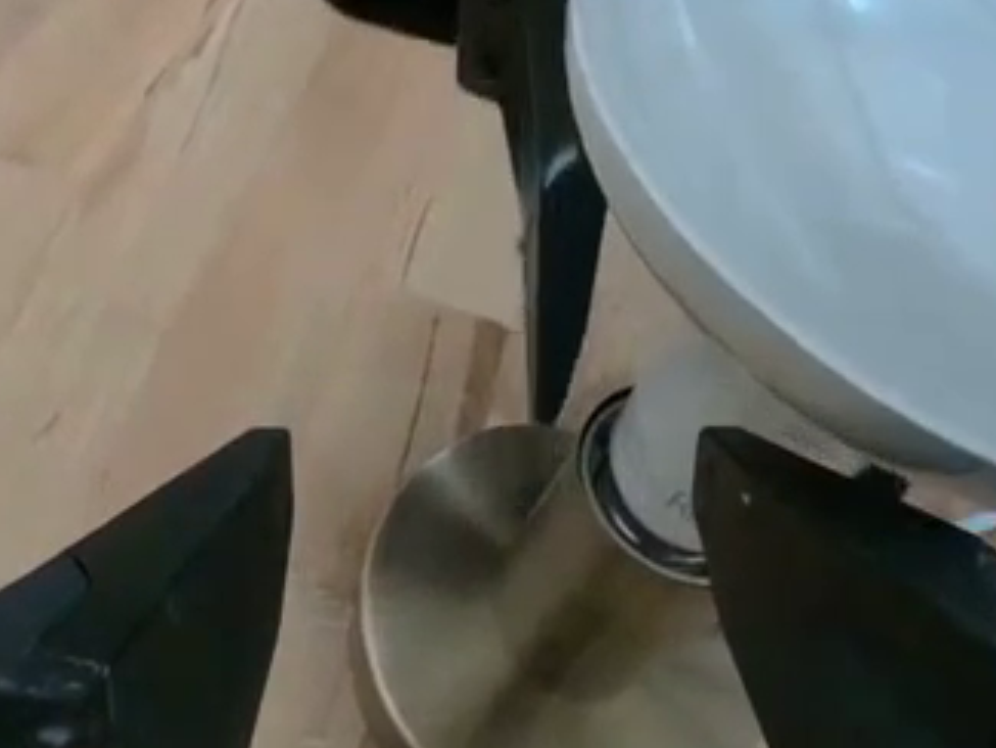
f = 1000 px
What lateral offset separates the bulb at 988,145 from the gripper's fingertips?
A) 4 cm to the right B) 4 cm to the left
A
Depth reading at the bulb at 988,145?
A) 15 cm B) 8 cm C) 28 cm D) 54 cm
B
